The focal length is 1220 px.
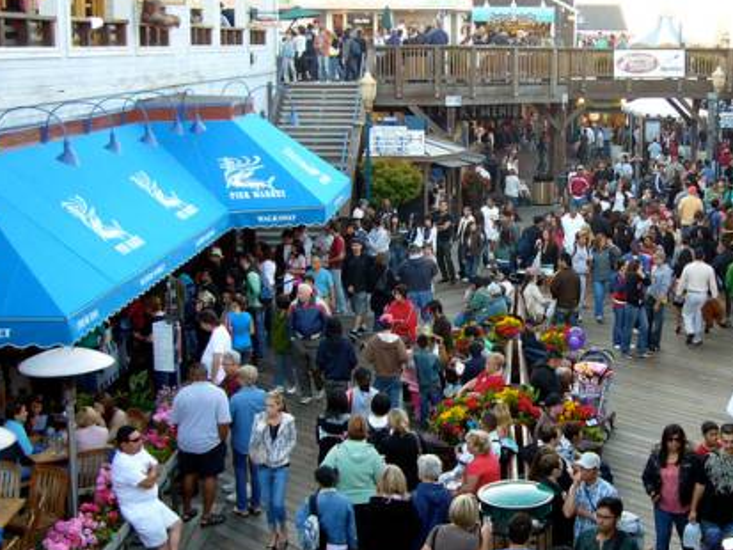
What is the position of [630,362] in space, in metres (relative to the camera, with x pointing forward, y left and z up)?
(18.25, -4.00, -1.33)

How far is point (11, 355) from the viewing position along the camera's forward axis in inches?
499

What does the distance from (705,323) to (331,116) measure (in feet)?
32.6

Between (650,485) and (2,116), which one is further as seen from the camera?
(2,116)

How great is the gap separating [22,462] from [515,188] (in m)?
23.7

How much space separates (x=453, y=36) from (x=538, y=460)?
38.1m

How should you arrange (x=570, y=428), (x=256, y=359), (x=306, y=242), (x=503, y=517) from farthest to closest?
1. (x=306, y=242)
2. (x=256, y=359)
3. (x=570, y=428)
4. (x=503, y=517)

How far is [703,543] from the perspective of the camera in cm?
915

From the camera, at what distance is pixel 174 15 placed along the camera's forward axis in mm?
17992

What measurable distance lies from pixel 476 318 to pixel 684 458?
6.85m

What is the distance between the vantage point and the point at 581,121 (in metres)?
48.6

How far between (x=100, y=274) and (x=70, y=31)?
3.60m

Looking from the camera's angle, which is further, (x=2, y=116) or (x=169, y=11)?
(x=169, y=11)

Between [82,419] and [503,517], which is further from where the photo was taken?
[82,419]

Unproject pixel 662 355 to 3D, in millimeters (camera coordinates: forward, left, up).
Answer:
(18727, -4618, -1261)

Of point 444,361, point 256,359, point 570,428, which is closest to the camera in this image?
point 570,428

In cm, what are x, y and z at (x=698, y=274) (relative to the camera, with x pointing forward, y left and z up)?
(1923, -532, 2)

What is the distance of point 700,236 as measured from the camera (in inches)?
865

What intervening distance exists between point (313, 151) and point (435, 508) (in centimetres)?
1680

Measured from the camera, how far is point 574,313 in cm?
1855

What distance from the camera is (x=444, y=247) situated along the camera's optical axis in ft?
78.2

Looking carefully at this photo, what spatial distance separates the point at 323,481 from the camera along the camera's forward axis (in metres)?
8.85

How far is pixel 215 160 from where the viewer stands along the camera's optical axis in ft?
60.8
